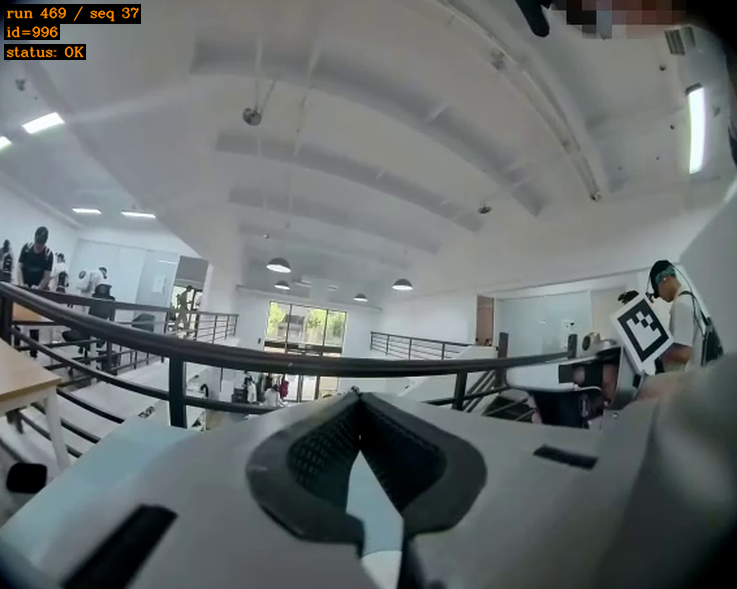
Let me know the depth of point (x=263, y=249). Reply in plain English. Point (x=263, y=249) sits 6.13 meters from the camera.
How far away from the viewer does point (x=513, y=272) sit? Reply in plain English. Point (x=513, y=272) lies at roughly 3.82 meters from the camera.
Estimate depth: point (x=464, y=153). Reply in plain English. The distance from the camera to point (x=464, y=153) comes out to 2.40 meters.
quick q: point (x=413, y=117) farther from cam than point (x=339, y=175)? No.
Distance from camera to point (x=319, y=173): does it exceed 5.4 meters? No.
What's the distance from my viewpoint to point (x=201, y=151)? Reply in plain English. From where the picture was taken, point (x=201, y=151) is about 2.29 meters away.
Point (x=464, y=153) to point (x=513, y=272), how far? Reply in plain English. Measured point to point, point (x=464, y=153) and point (x=513, y=272) are 2.76 meters apart.
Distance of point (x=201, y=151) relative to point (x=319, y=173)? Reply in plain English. The actual distance between point (x=319, y=173) and point (x=201, y=151) is close to 2.21 meters.
